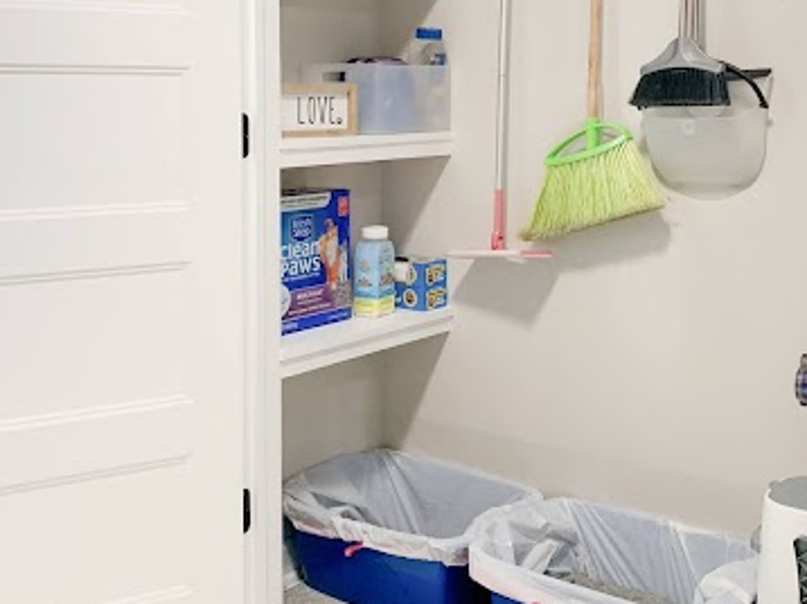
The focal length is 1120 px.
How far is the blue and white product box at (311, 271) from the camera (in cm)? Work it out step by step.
Edges: (313, 190), (316, 328)
Physical size: about 30.7 cm
Size in pixels = sqrt((316 - 313)^2 + (328 - 190)^2) = 138 px
Depth = focal length * physical size / size in pixels = 1120 * 30.7 / 138 = 249.2 cm
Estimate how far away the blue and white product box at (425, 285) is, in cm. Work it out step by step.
Edges: (421, 258), (421, 312)
Physical size: about 12.8 cm
Size in pixels = 312 - 258 = 54 px
Depth = focal length * physical size / size in pixels = 1120 * 12.8 / 54 = 265.5 cm
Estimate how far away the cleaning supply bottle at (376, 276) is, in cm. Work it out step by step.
Edges: (373, 225), (373, 317)
Physical size: about 21.2 cm
Size in pixels = 317 - 225 = 92 px
Depth = focal length * physical size / size in pixels = 1120 * 21.2 / 92 = 258.1 cm
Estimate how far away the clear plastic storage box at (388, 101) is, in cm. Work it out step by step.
Edges: (310, 76), (450, 76)
Physical size: about 32.5 cm
Size in pixels = 450 - 310 = 140 px
Depth = focal length * physical size / size in pixels = 1120 * 32.5 / 140 = 260.0 cm
